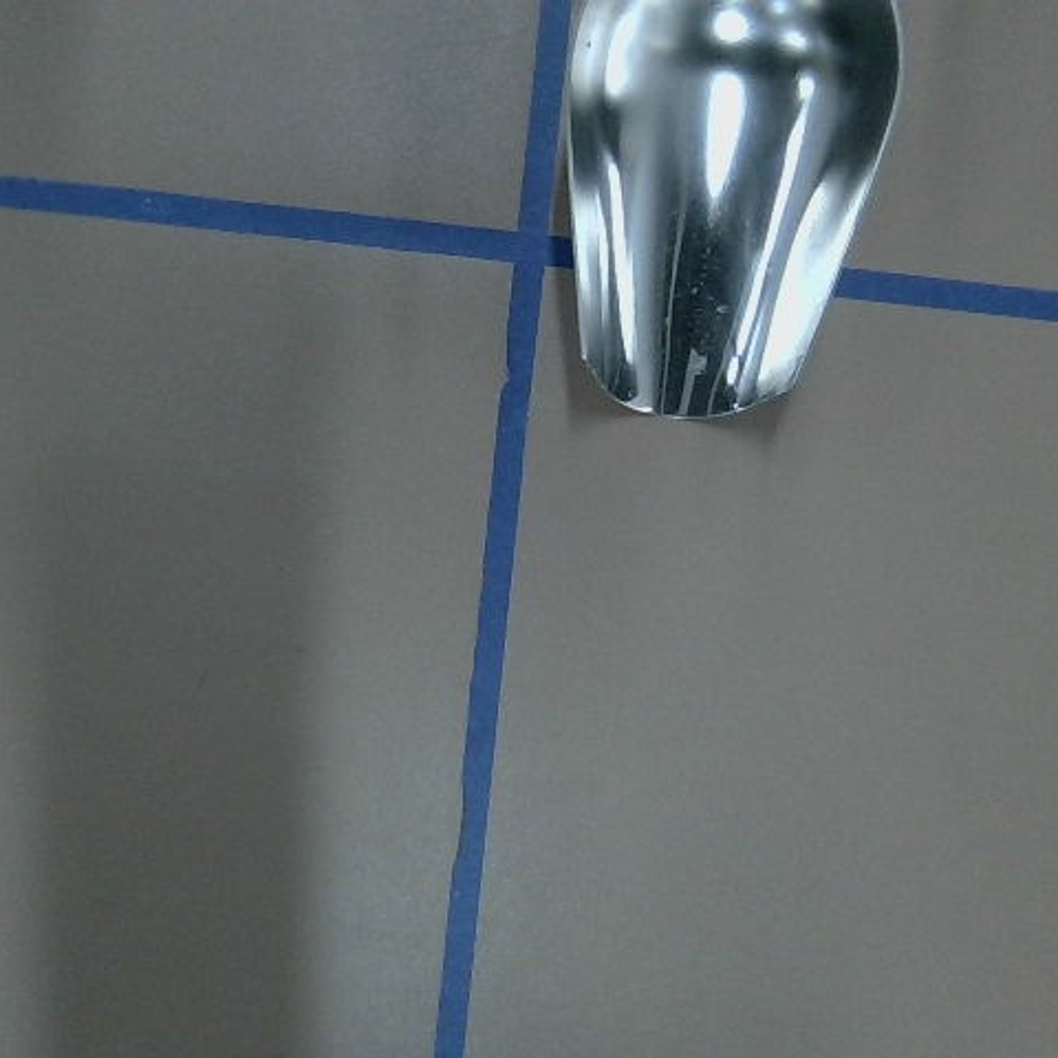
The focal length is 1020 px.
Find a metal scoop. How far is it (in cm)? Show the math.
Location: (726, 120)
Edges: (574, 209), (860, 209)
Size in pixels = 860 − 574 = 286 px
Real size ≈ 8.5 cm
Depth = focal length × real size / size in pixels = 1020 × 8.5 / 286 = 30.3 cm
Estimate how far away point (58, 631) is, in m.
0.33
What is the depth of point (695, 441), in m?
0.34
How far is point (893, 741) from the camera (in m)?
0.34
